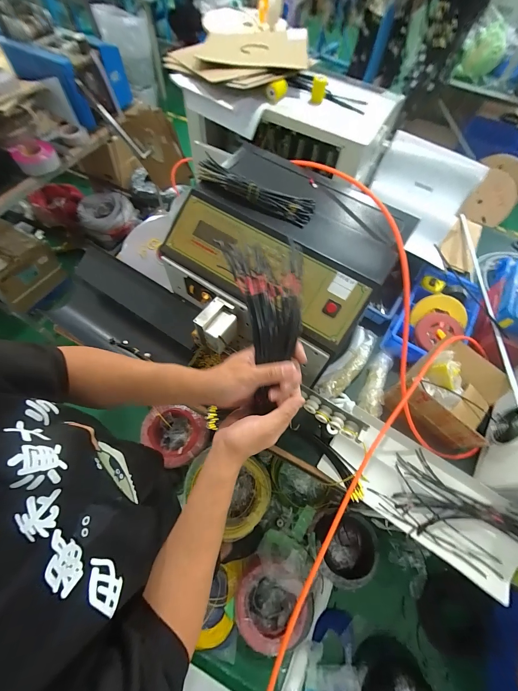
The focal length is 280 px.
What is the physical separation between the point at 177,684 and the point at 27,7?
2.367 metres

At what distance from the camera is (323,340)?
1.784ft

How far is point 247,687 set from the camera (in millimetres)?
1023

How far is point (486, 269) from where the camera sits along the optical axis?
1.089 metres

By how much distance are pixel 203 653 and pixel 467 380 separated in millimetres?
1331

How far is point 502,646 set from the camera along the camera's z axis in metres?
1.017

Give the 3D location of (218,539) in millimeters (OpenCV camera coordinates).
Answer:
(-50, 237, 343)

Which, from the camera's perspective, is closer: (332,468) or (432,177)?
(332,468)

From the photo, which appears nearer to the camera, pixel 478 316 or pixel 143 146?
pixel 478 316

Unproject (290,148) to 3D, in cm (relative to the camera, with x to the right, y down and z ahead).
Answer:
(9.7, -60.6, 87.9)

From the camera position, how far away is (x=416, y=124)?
84.36 inches

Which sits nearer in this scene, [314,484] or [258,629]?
[258,629]

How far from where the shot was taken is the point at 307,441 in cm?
73.8

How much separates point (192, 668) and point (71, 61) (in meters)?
2.469

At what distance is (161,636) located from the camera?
1.020 ft

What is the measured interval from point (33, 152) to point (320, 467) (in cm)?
162.9

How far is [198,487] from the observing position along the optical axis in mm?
369

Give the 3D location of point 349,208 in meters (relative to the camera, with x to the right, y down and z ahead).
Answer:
(0.200, -0.303, 0.632)

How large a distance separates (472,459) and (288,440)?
1.537 feet

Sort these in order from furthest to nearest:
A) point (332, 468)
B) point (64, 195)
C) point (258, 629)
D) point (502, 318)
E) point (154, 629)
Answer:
1. point (64, 195)
2. point (258, 629)
3. point (502, 318)
4. point (332, 468)
5. point (154, 629)

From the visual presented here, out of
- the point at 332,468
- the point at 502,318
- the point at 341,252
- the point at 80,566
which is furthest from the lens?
the point at 502,318

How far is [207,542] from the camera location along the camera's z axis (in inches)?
13.54

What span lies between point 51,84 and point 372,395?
1.851 meters
